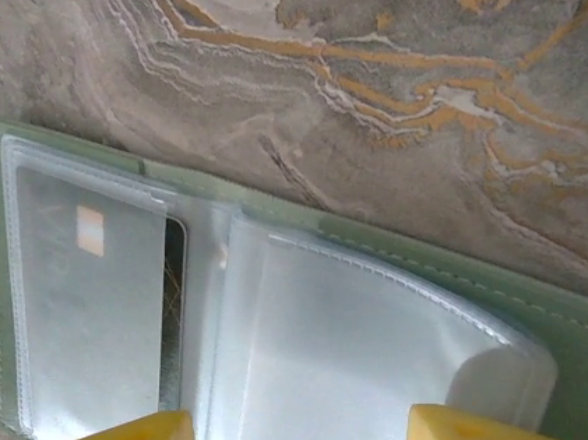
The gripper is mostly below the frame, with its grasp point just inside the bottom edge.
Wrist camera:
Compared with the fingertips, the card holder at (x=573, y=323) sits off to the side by 4.2 cm to the right.
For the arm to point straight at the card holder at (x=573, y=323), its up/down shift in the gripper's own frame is 2.2 cm up.
